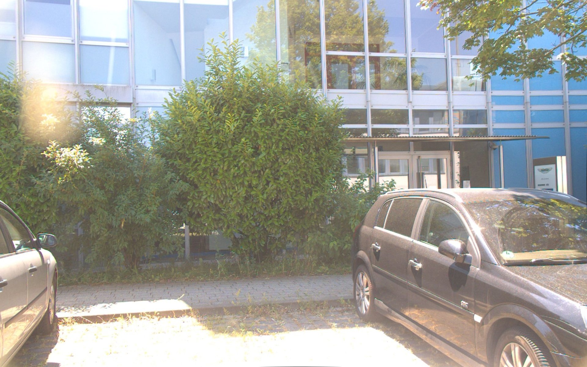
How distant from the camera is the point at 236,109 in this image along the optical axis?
26.9 feet

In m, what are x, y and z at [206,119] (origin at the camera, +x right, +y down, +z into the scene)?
(-1.53, -0.97, 8.22)

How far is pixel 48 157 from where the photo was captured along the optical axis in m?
6.70

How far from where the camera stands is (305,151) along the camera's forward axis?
8613mm

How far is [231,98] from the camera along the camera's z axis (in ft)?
27.0

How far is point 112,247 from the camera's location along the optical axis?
7.86m

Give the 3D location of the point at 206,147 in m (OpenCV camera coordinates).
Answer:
(-1.50, -0.51, 8.08)

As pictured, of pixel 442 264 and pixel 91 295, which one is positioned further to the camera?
pixel 91 295

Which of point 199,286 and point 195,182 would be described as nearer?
point 199,286

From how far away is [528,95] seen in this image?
14145 millimetres

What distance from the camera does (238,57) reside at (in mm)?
8341

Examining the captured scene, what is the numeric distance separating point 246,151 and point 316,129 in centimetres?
140

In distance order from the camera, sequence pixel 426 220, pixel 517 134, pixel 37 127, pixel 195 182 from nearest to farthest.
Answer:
pixel 426 220, pixel 37 127, pixel 195 182, pixel 517 134

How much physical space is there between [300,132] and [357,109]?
510 cm

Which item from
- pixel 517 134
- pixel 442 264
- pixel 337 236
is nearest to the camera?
pixel 442 264

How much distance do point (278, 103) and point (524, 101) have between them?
29.3 feet

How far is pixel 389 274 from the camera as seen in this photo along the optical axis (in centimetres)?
504

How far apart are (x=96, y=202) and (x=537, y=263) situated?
641cm

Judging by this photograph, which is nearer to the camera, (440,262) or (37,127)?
(440,262)

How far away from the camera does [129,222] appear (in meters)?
7.43

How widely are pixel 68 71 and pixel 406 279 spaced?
9940 mm

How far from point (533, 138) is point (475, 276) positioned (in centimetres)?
1006

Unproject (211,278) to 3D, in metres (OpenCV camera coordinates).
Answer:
(-1.40, 1.49, 7.91)
